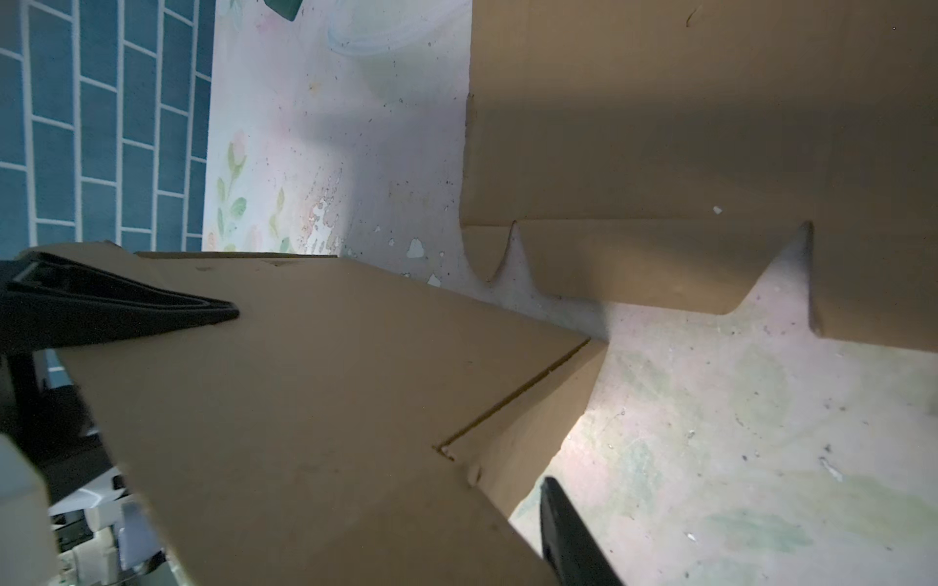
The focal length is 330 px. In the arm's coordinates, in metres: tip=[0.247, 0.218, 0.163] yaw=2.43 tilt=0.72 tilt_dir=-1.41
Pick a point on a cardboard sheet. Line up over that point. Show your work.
Cardboard sheet: pixel (650, 115)
Where the gripper would land: (506, 465)
Offset right in the picture ≈ 0.029 m
Offset up in the picture ≈ 0.153 m
Picture right, in the arm's axes = (cos(yaw), sin(yaw)) = (cos(2.43), sin(2.43)) = (-0.757, 0.653)
Picture up, in the arm's axes = (-sin(yaw), cos(yaw)) = (-0.653, -0.757)
Move = offset right · picture right + offset up · picture up = 0.029 · (-0.757, 0.653) + 0.153 · (-0.653, -0.757) = (-0.122, -0.097) m
Target = tip + move = (0.247, 0.218) + (-0.122, -0.097) = (0.125, 0.121) m
Length of the move = √((-0.122)² + (-0.097)²) = 0.156 m
Lined up before the move (within 0.02 m)? 0.156 ≥ 0.02, so no
